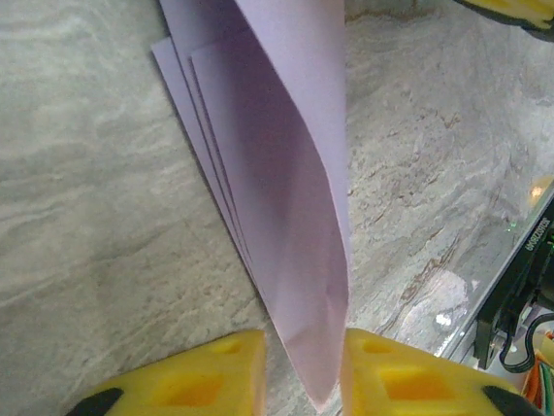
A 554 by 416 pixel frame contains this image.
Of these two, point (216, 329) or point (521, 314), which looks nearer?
point (216, 329)

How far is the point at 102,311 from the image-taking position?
6.6cm

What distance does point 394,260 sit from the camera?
0.137 meters

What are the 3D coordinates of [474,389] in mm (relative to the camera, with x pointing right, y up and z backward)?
(33, -30, -61)

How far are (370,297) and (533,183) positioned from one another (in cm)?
19.6

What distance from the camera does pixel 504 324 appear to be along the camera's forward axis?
281 mm

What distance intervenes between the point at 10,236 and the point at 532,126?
9.79 inches

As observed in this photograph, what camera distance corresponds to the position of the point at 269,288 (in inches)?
3.54

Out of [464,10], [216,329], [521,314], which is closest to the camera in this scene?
[216,329]

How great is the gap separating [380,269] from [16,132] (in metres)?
0.112

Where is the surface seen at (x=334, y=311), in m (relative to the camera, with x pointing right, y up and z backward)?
(0.015, -0.028, -0.102)

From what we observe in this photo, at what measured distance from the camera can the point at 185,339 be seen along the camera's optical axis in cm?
8.0

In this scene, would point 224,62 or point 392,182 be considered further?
point 392,182

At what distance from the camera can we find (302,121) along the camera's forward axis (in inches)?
2.98

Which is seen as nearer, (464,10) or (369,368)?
(369,368)

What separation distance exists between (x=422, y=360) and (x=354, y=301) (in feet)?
0.178

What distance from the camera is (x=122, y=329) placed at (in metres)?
0.069

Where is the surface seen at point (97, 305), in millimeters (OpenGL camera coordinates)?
(-30, -16, -65)

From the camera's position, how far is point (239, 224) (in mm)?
79

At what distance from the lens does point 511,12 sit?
2.79 inches

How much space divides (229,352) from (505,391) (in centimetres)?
5.1

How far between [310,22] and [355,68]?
0.028 meters

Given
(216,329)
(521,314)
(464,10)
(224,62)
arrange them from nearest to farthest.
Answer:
(224,62)
(216,329)
(464,10)
(521,314)
